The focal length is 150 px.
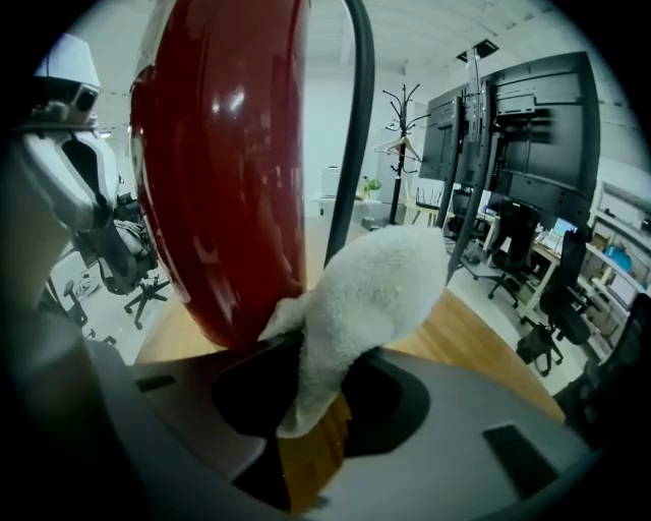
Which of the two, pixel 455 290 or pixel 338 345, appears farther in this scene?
pixel 455 290

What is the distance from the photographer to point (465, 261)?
633 mm

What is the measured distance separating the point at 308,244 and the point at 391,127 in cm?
190.3

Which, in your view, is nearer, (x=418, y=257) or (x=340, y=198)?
(x=418, y=257)

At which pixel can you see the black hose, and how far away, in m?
(356, 123), 0.077 m

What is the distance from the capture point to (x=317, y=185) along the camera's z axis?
2.156m

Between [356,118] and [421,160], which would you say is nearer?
[356,118]

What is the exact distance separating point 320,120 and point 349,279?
2.512 m

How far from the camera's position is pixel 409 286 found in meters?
0.066

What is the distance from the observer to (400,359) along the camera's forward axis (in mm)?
62

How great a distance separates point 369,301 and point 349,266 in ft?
0.065

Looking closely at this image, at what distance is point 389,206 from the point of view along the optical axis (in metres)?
1.713

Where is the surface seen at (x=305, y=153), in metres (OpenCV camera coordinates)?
(-0.262, -1.501, 1.929)

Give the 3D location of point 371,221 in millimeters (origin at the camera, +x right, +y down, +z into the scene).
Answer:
(543, -426, 1683)

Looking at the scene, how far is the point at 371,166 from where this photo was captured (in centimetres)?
161.1

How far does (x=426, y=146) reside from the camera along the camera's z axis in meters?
0.911

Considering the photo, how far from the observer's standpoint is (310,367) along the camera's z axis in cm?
7.1

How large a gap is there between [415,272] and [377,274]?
0.018 meters
